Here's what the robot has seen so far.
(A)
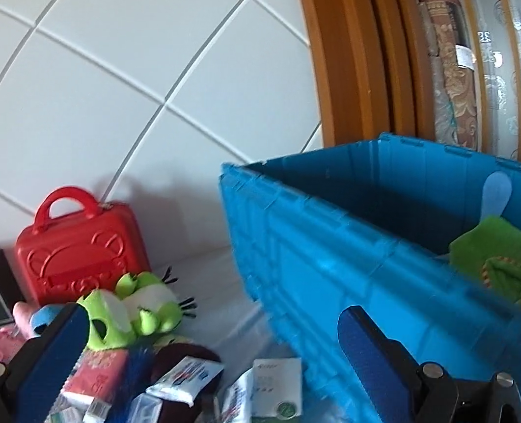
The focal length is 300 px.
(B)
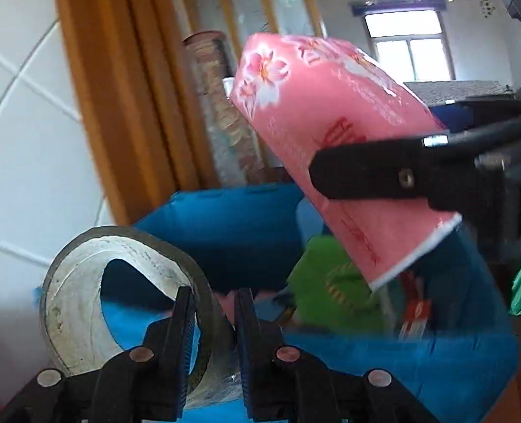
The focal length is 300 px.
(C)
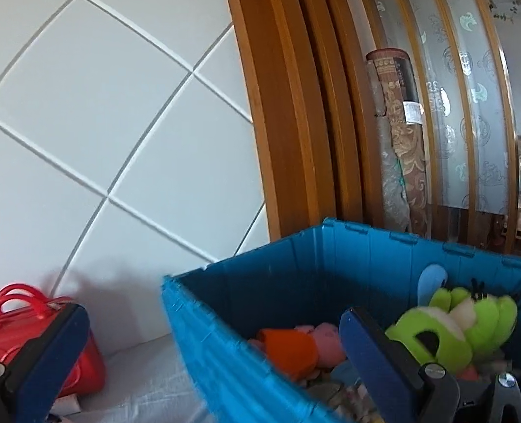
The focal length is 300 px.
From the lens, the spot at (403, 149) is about one thousand one hundred fifty-six millimetres away.
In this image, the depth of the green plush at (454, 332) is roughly two hundred eighty-six millimetres.
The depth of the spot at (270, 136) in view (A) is eight hundred sixty-eight millimetres.
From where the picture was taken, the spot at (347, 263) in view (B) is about five hundred four millimetres away.
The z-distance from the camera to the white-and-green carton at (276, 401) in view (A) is three hundred sixty-two millimetres.
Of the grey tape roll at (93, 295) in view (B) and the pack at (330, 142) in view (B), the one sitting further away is the grey tape roll.
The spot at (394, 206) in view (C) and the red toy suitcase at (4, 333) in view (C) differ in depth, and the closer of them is the red toy suitcase at (4, 333) in view (C).
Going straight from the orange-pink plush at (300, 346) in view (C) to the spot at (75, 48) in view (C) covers eight hundred seventy millimetres.
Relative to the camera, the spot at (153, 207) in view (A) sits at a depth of seven hundred seventy-six millimetres.
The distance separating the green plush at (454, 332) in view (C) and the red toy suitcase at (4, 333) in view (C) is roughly seven hundred eighty-five millimetres.
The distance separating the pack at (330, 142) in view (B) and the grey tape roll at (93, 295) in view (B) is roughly one hundred forty-seven millimetres.
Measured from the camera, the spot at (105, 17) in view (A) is five hundred seventy-four millimetres away.
